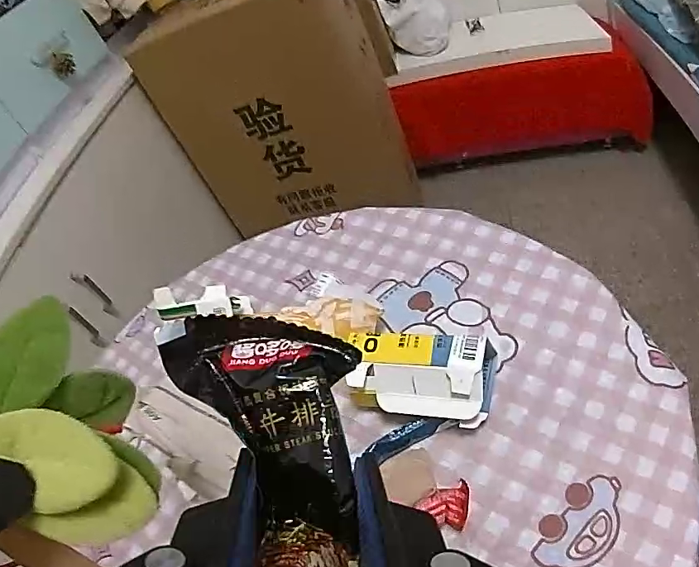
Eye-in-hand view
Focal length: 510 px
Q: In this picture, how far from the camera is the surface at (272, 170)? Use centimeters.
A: around 117.5 cm
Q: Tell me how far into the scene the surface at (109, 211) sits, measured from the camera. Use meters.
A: around 0.891 m
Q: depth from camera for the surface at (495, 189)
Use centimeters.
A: around 148.9 cm
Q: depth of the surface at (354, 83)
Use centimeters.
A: around 99.6 cm
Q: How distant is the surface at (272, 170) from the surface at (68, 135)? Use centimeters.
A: around 47.7 cm
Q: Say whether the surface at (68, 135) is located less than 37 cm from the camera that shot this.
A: nope
